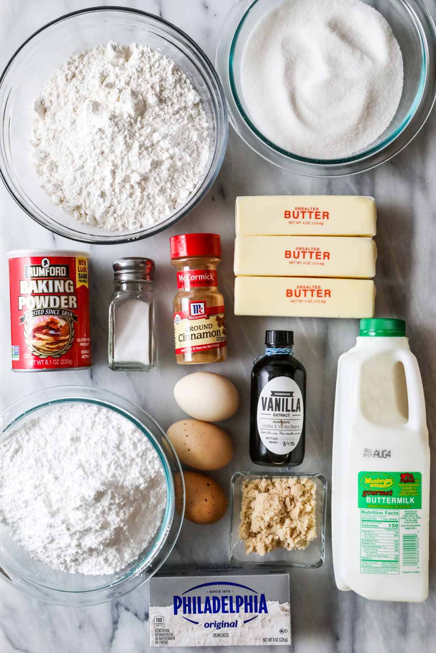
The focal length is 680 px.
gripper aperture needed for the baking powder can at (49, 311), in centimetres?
Around 6.6cm.

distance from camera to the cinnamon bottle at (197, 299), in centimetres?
Around 59.1cm.

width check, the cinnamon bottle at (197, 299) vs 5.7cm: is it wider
No.

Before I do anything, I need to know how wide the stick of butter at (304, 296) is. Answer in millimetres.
Around 35mm.

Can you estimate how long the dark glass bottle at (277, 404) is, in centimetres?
Around 11.5cm.

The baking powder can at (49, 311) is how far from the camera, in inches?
Around 22.4in.

